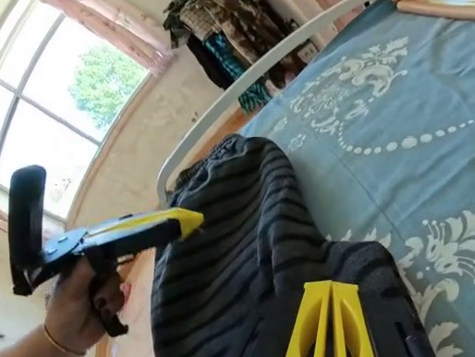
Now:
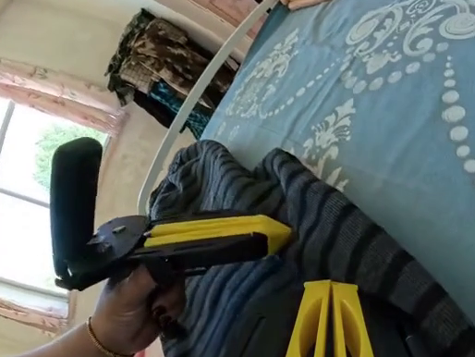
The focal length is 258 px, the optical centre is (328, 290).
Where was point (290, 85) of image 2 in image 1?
[392, 119]
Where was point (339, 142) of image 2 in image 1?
[462, 279]
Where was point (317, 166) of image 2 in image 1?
[422, 296]
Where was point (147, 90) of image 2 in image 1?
[203, 38]
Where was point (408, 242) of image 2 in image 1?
out of view
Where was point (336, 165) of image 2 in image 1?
[452, 315]
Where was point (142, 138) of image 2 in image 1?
[185, 85]
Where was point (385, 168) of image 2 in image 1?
out of view
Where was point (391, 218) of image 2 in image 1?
out of view
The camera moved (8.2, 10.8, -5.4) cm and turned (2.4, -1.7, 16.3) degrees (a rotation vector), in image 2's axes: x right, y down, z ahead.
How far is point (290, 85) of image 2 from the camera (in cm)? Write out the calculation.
Match in image 1: (392, 119)
Lens distortion: too large to triangulate
Estimated depth ≈ 31.5 cm
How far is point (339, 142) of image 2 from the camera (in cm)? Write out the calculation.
Match in image 1: (462, 279)
Lens distortion: too large to triangulate
Estimated depth ≈ 21.5 cm
